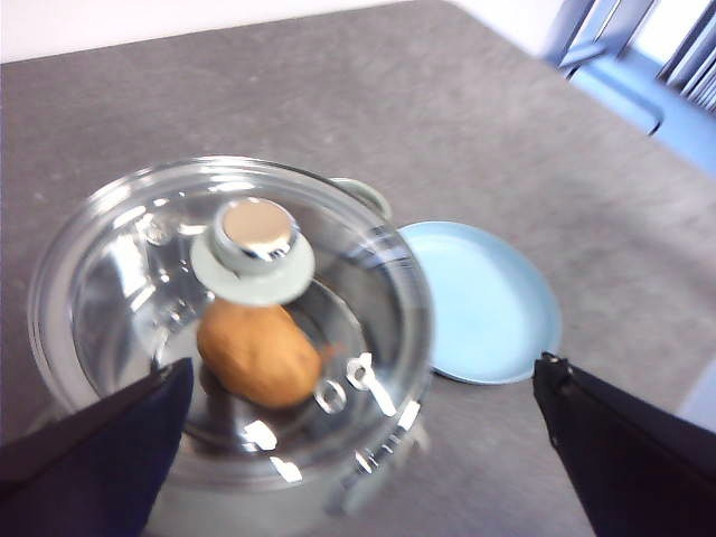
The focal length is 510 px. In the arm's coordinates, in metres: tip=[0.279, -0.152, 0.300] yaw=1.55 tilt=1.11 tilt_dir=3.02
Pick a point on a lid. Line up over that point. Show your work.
Lid: pixel (229, 324)
Going straight down, the gripper lands: below the image
Error right in the image ≈ -0.058 m
Error up in the image ≈ 0.137 m
Image right, in the arm's axes = (cos(yaw), sin(yaw)) = (cos(1.55), sin(1.55)) = (0.021, 1.000)
Image up, in the arm's axes = (-sin(yaw), cos(yaw)) = (-1.000, 0.021)
Move = error right × image right + error up × image up = -0.058 × (0.021, 1.000) + 0.137 × (-1.000, 0.021) = (-0.138, -0.055) m
Goal = tip + move = (0.279, -0.152) + (-0.138, -0.055) = (0.141, -0.207) m
Distance to move = √((-0.138)² + (-0.055)²) = 0.149 m
Lined up already (within 0.02 m)? 0.149 ≥ 0.02, so no
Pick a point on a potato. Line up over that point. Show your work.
Potato: pixel (260, 352)
Going straight down, the gripper lands: below the image
Error right in the image ≈ -0.035 m
Error up in the image ≈ 0.119 m
Image right, in the arm's axes = (cos(yaw), sin(yaw)) = (cos(1.55), sin(1.55)) = (0.021, 1.000)
Image up, in the arm's axes = (-sin(yaw), cos(yaw)) = (-1.000, 0.021)
Move = error right × image right + error up × image up = -0.035 × (0.021, 1.000) + 0.119 × (-1.000, 0.021) = (-0.120, -0.033) m
Goal = tip + move = (0.279, -0.152) + (-0.120, -0.033) = (0.159, -0.185) m
Distance to move = √((-0.120)² + (-0.033)²) = 0.124 m
Lined up already (within 0.02 m)? 0.124 ≥ 0.02, so no
